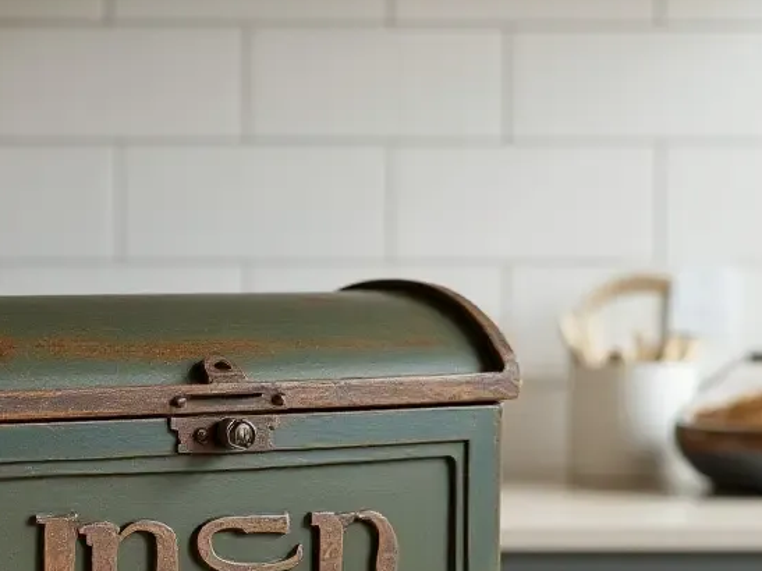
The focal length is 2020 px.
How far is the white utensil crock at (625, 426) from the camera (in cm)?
301.6
